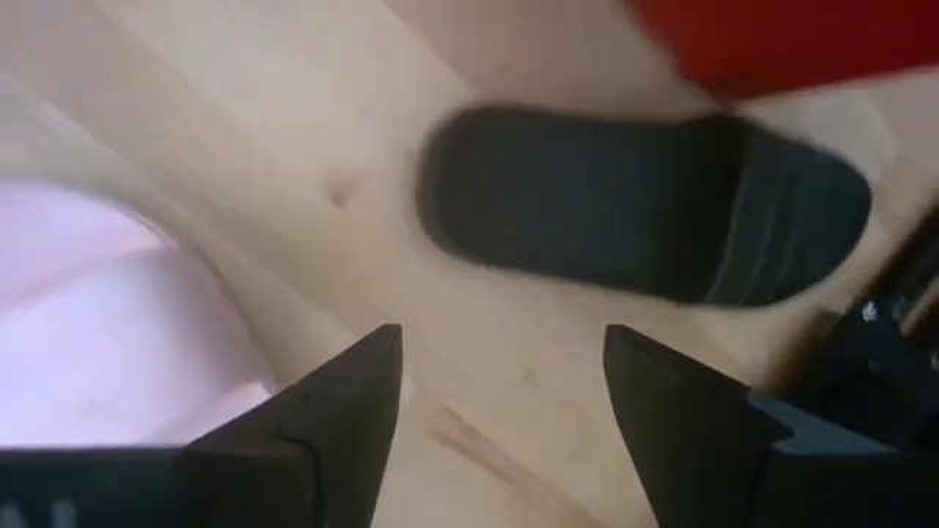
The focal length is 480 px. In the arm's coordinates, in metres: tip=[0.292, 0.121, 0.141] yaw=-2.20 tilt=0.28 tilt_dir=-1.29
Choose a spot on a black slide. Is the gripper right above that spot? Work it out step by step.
Black slide: at (693, 211)
Going straight down, the gripper lands at: (438, 255)
Offset right in the picture ≈ 0.131 m
Offset up in the picture ≈ 0.026 m
Picture right, in the arm's axes = (cos(yaw), sin(yaw)) = (cos(-2.20), sin(-2.20)) = (-0.589, -0.808)
Picture up, in the arm's axes = (-sin(yaw), cos(yaw)) = (0.808, -0.589)
Move = offset right × picture right + offset up × picture up = 0.131 × (-0.589, -0.808) + 0.026 × (0.808, -0.589) = (-0.056, -0.121) m
New position = tip + move = (0.292, 0.121) + (-0.056, -0.121) = (0.236, 0.000) m
Distance to move = √((-0.056)² + (-0.121)²) = 0.133 m
Lined up (within 0.02 m)? 0.133 ≥ 0.02, so no
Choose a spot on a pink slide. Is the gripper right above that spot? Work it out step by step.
Pink slide: at (135, 367)
Going straight down, the gripper lands at: (438, 255)
Offset right in the picture ≈ -0.128 m
Offset up in the picture ≈ -0.035 m
Picture right, in the arm's axes = (cos(yaw), sin(yaw)) = (cos(-2.20), sin(-2.20)) = (-0.589, -0.808)
Picture up, in the arm's axes = (-sin(yaw), cos(yaw)) = (0.808, -0.589)
Move = offset right × picture right + offset up × picture up = -0.128 × (-0.589, -0.808) + (-0.035) × (0.808, -0.589) = (0.047, 0.124) m
New position = tip + move = (0.292, 0.121) + (0.047, 0.124) = (0.339, 0.245) m
Distance to move = √(0.047² + 0.124²) = 0.133 m
Lined up (within 0.02 m)? 0.133 ≥ 0.02, so no
